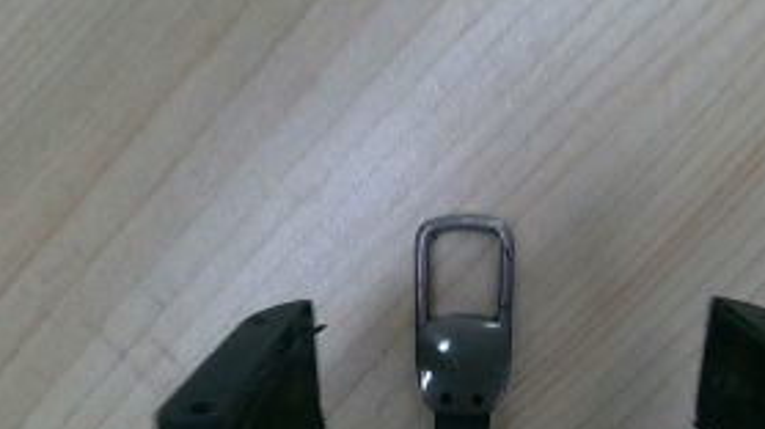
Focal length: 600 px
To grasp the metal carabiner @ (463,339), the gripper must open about 0.020 meters.
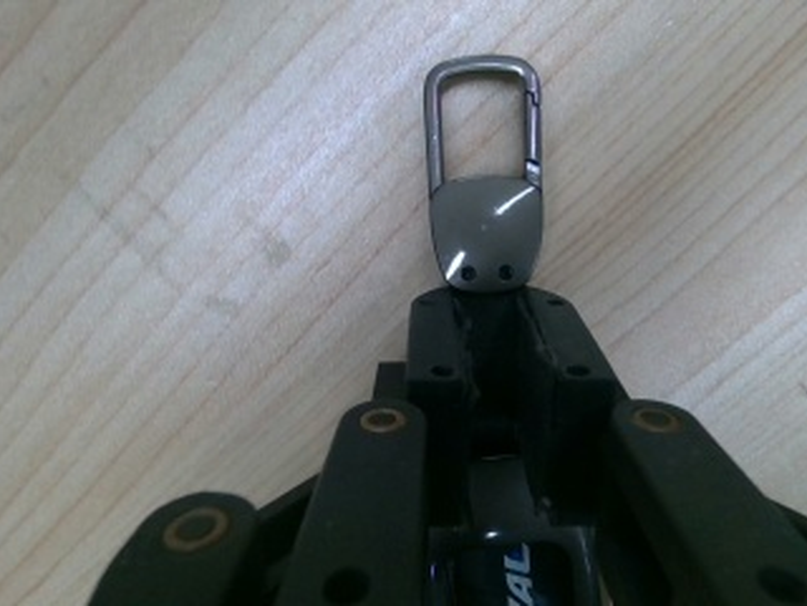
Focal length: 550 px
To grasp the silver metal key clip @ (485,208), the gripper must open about 0.021 meters.
